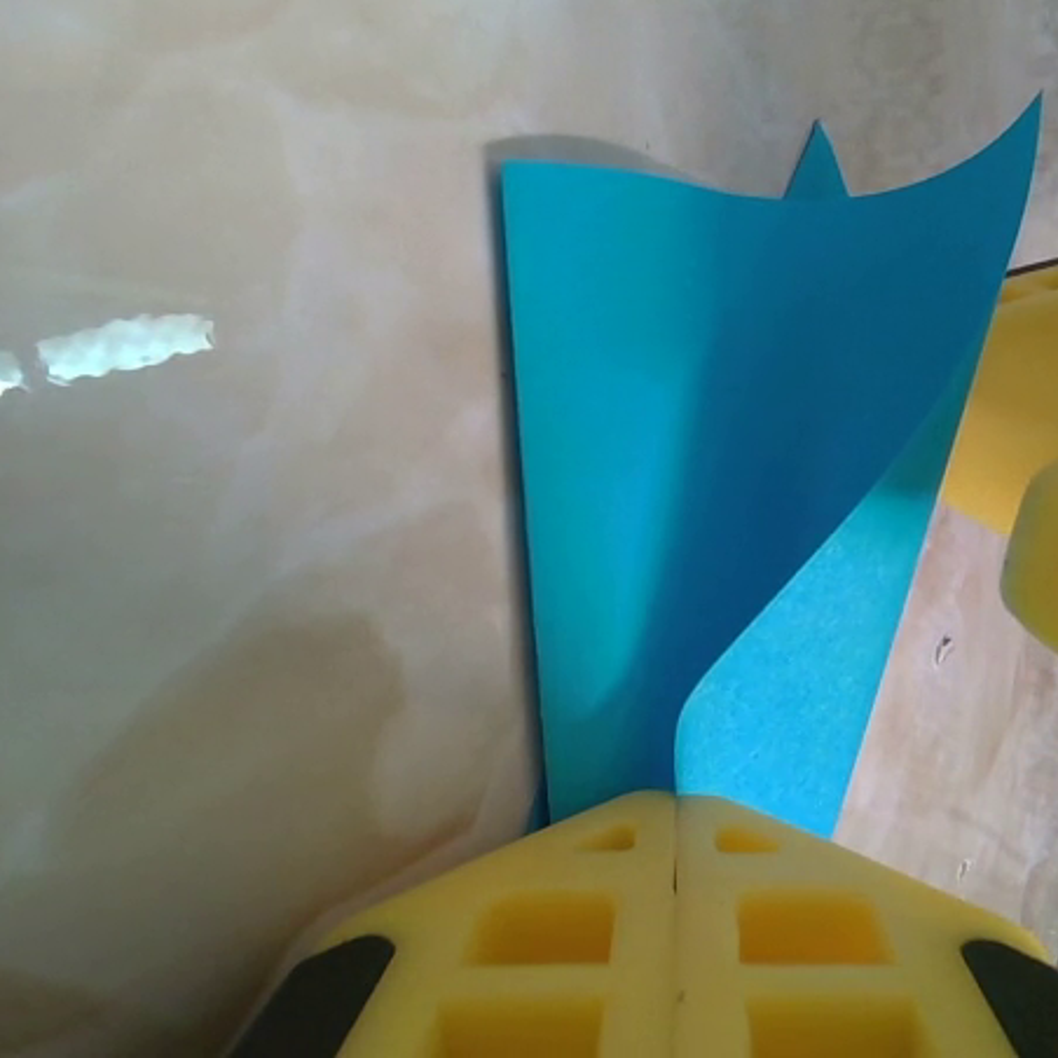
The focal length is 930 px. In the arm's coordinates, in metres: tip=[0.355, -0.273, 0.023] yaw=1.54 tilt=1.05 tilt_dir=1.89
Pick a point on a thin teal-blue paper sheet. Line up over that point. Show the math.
Thin teal-blue paper sheet: pixel (743, 368)
Going straight down, the gripper lands at: (600, 816)
Gap right in the image ≈ 0.017 m
Gap up in the image ≈ 0.048 m
Image right, in the arm's axes = (cos(yaw), sin(yaw)) = (cos(1.54), sin(1.54)) = (0.031, 1.000)
Image up, in the arm's axes = (-sin(yaw), cos(yaw)) = (-1.000, 0.031)
Move = gap right × image right + gap up × image up = 0.017 × (0.031, 1.000) + 0.048 × (-1.000, 0.031) = (-0.047, 0.018) m
New position = tip + move = (0.355, -0.273) + (-0.047, 0.018) = (0.308, -0.255) m
Length of the move = √((-0.047)² + 0.018²) = 0.050 m
Lined up to begin with (within 0.02 m)? 0.050 ≥ 0.02, so no
